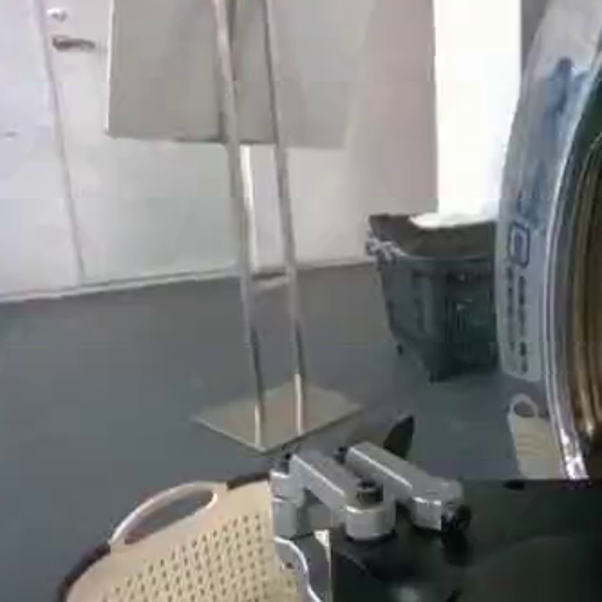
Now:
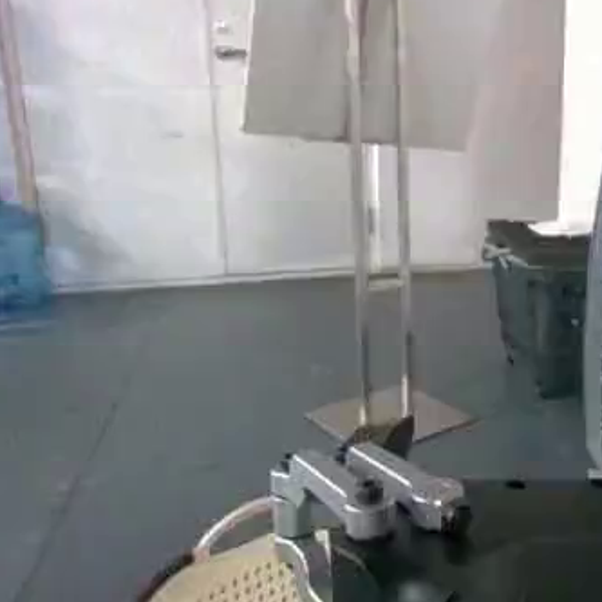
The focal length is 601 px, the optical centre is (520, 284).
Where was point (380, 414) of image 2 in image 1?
[274, 411]
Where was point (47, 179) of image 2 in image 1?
out of view
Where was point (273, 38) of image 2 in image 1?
[137, 39]
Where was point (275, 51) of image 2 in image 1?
[140, 52]
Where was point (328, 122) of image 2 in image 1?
[201, 123]
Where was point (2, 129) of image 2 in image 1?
out of view
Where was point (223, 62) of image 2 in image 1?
[62, 53]
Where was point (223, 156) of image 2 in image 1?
[71, 156]
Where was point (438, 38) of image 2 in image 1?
[310, 40]
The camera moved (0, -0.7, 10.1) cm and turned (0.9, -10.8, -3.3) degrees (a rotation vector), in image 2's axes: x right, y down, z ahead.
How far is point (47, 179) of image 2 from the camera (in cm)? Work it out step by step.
Match in image 1: out of view, so can't triangulate
Depth: about 255.8 cm
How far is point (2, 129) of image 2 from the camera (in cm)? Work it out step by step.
Match in image 1: out of view, so can't triangulate
Depth: about 244.3 cm
